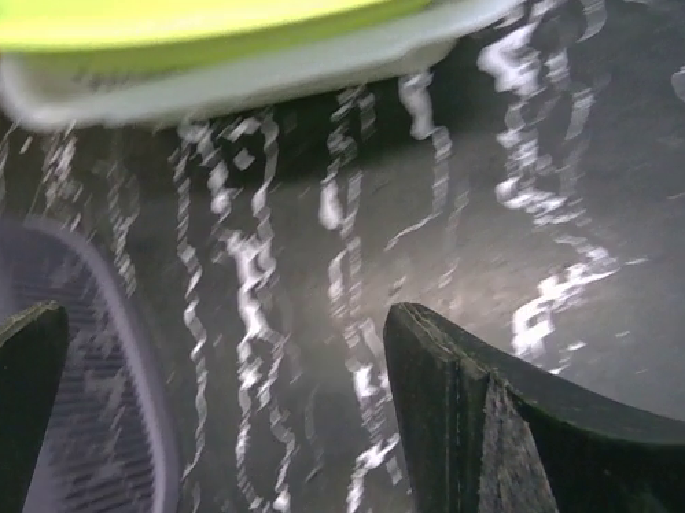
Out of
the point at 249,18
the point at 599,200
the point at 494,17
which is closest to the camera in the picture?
the point at 249,18

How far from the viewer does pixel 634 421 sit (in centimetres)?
7.9

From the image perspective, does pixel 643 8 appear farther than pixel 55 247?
No

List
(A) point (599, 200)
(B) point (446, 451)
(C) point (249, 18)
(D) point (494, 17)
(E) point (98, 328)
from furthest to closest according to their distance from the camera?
(E) point (98, 328) → (A) point (599, 200) → (D) point (494, 17) → (C) point (249, 18) → (B) point (446, 451)

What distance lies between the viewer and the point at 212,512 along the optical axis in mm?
332

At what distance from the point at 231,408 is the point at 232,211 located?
11.7 cm

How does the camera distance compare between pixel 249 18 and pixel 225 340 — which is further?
pixel 225 340

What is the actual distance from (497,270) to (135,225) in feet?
0.724

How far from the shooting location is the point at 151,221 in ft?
1.214

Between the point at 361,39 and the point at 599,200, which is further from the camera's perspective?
the point at 599,200

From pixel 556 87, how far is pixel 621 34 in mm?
44

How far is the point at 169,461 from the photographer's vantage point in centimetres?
33.9

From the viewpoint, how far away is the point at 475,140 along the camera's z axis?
1.137ft

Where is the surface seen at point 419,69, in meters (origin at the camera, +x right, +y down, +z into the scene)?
(0.044, -0.110, 0.358)

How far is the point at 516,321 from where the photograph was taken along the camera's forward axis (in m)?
0.326

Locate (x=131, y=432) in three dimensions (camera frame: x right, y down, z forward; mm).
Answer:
(-127, 107, 346)

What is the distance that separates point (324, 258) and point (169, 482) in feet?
0.518

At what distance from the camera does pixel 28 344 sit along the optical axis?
11.4 cm

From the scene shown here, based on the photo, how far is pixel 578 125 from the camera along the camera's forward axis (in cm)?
34.0

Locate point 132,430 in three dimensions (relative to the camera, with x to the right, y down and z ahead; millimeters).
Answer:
(-127, 105, 346)

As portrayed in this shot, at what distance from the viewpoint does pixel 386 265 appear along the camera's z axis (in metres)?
0.342

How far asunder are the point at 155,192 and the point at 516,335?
0.231 metres

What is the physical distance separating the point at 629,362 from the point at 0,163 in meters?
0.411
